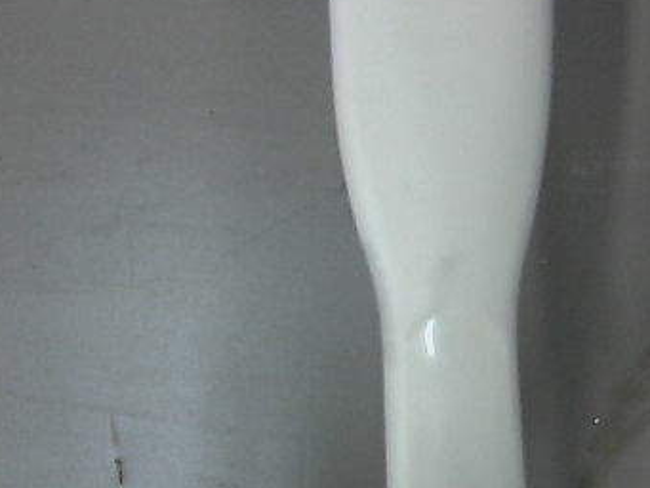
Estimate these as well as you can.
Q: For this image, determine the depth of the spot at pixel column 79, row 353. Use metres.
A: 0.317m
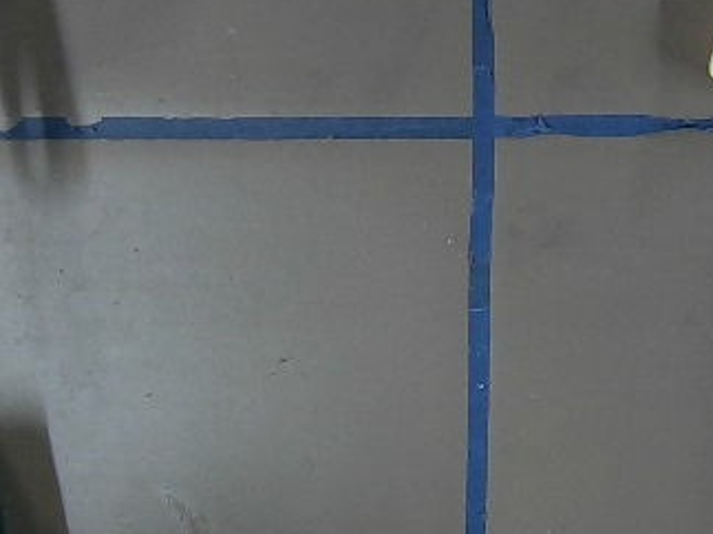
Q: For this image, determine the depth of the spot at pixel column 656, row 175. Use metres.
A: 0.465m
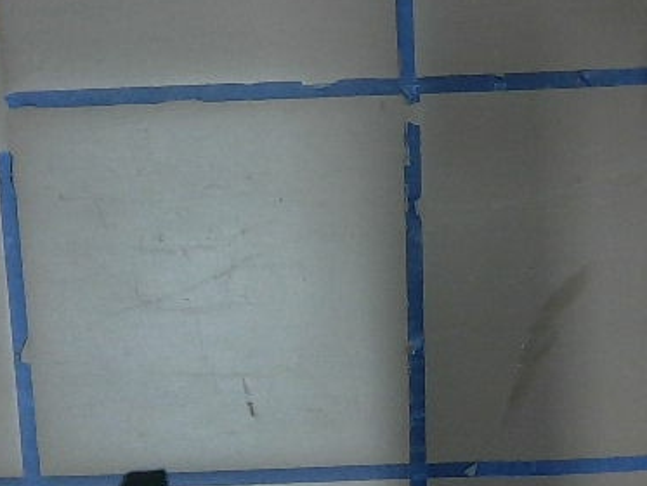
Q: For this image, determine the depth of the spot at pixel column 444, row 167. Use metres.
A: 0.471m
